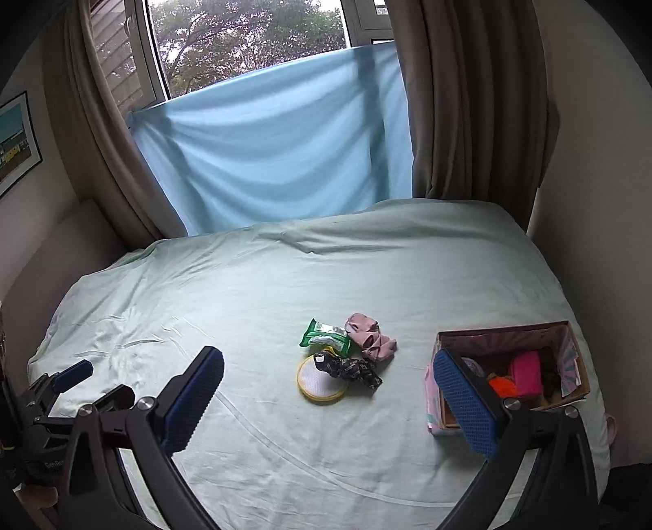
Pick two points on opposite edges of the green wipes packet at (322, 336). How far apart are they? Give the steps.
Physical size ≈ 9.5 cm
Edges: (305, 332), (350, 343)
Apparent size = sqrt((350 - 305)^2 + (343 - 332)^2) = 46 px
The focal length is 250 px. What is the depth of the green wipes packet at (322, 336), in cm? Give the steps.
Distance = focal length * physical size / apparent size = 250 * 9.5 / 46 = 51.6 cm
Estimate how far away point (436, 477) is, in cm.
27.3
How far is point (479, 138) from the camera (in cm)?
61.2
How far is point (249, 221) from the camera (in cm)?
110.6
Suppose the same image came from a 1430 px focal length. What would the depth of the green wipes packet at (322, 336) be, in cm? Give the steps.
Distance = focal length * physical size / apparent size = 1430 * 9.5 / 46 = 295.3 cm
